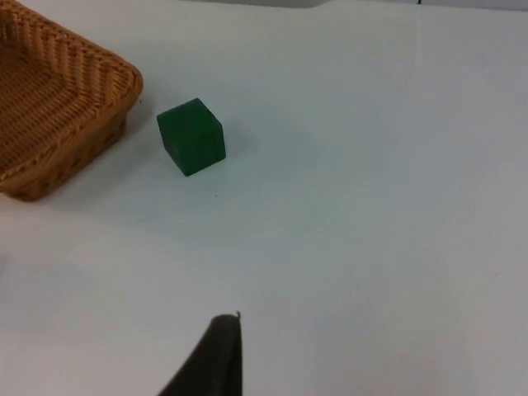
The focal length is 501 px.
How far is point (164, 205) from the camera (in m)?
0.50
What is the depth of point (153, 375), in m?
0.40
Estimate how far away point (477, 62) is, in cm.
61.5
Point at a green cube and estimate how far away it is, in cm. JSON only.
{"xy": [192, 136], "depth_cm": 48.4}
